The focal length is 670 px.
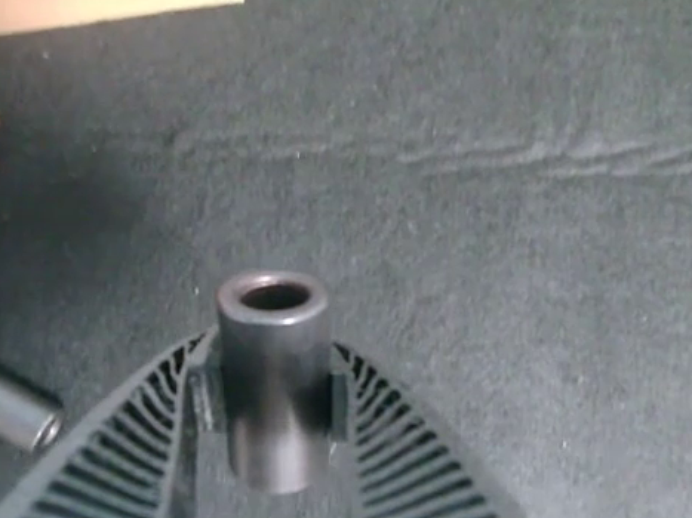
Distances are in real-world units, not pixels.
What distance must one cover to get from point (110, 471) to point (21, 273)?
6.43 inches

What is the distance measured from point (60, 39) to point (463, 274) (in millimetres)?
172

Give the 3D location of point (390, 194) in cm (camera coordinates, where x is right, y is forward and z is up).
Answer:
(1.6, 24.2, 2.3)

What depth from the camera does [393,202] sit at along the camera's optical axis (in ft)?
0.795

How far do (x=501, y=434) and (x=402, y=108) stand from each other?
121 mm

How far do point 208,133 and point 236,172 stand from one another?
0.059 feet

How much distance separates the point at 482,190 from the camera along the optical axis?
24.4cm

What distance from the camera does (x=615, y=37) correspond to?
255mm

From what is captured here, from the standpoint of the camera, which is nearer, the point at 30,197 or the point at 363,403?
the point at 363,403

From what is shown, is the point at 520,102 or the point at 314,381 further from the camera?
the point at 520,102

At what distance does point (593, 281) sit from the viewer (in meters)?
0.242

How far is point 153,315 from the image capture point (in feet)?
0.762

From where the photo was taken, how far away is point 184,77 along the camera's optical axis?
24.5 centimetres

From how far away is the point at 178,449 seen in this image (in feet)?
0.324

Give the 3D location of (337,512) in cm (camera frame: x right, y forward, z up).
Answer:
(-0.3, 22.6, -8.6)

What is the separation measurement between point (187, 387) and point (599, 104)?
0.648 ft

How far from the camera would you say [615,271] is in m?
0.243

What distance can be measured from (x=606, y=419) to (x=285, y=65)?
170mm

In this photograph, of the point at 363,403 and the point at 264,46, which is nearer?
the point at 363,403

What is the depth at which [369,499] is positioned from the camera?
0.299ft

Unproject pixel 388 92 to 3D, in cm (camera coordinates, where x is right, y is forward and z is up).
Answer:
(1.6, 24.8, 6.2)
